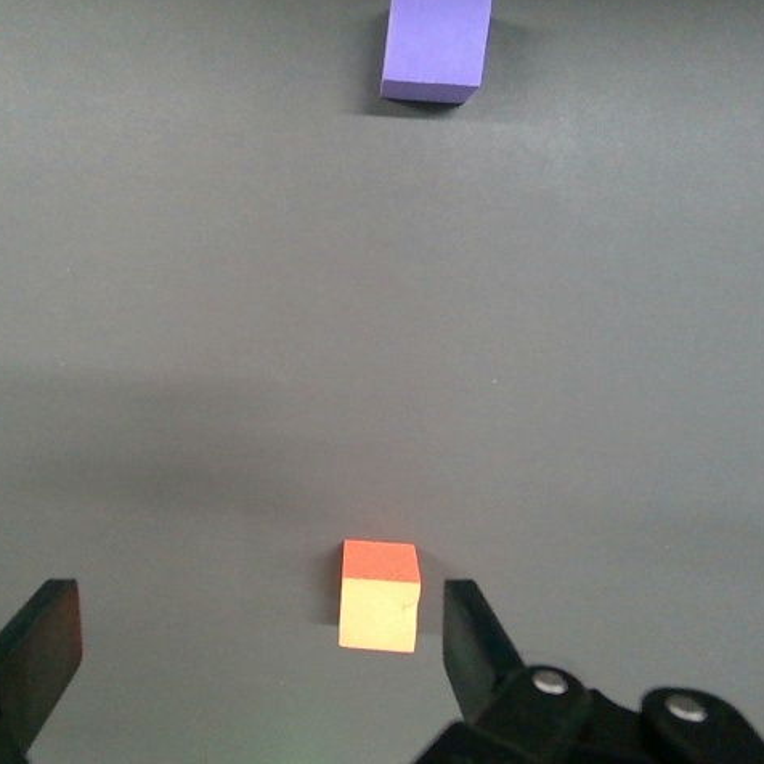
the orange block @ (381,596) measured length (millimeters): 85
gripper opening for the orange block @ (381,596) (millimeters): 59
the purple block @ (434,47)/the orange block @ (381,596) closer to camera: purple block
